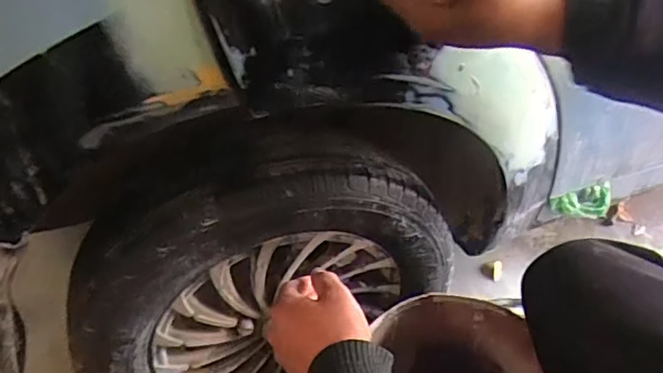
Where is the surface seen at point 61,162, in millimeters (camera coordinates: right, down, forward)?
(-207, -18, 427)

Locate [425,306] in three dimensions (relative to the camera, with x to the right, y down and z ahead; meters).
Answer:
(0.119, 0.153, 0.710)

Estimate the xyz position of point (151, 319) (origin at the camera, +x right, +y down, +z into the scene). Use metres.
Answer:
(-0.193, 0.142, 0.597)

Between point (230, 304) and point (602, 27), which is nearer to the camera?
point (602, 27)

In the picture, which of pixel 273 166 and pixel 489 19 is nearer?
pixel 489 19

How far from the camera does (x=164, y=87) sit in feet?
1.346

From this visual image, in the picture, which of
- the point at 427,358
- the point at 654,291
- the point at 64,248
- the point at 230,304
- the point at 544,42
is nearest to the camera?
the point at 544,42

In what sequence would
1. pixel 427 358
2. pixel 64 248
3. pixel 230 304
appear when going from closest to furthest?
pixel 230 304, pixel 427 358, pixel 64 248

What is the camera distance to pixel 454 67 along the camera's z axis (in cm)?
47.7

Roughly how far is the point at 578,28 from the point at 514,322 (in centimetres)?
40.6

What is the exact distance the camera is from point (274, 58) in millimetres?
403

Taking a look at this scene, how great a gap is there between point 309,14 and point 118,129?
0.165 m

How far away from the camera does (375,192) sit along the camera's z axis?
0.598m

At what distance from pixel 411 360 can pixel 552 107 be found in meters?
0.394

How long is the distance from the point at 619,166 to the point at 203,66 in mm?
635

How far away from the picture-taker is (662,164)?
2.749 ft

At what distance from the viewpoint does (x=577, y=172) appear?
2.492 feet

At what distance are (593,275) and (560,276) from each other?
3.8 centimetres

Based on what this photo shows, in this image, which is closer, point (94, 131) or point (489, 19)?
point (489, 19)

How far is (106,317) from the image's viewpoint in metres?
0.575

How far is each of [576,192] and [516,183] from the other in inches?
7.18

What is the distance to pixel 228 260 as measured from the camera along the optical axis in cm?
60.1

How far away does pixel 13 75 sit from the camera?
386mm
